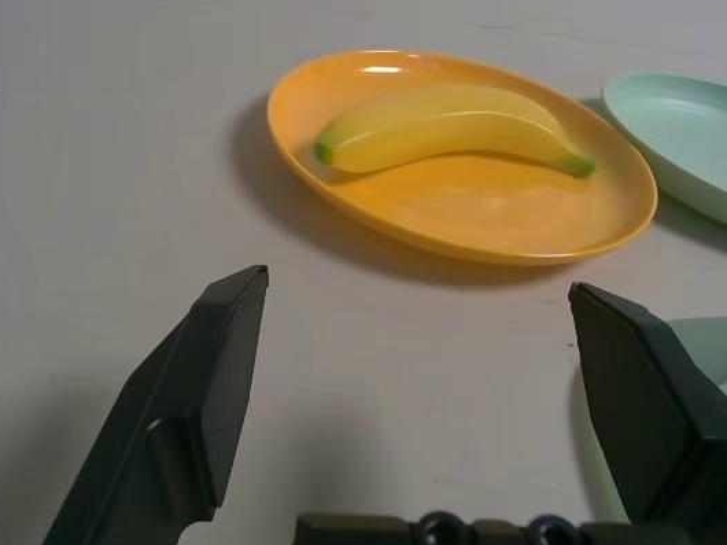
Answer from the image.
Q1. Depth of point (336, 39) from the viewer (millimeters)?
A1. 372 mm

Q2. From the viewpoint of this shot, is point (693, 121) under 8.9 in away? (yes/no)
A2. No

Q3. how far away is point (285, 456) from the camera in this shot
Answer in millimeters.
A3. 154 mm

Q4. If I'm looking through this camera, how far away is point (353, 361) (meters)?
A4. 0.181 m

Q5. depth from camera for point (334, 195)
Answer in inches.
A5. 8.5 in

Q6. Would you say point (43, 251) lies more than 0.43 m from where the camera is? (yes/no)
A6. No

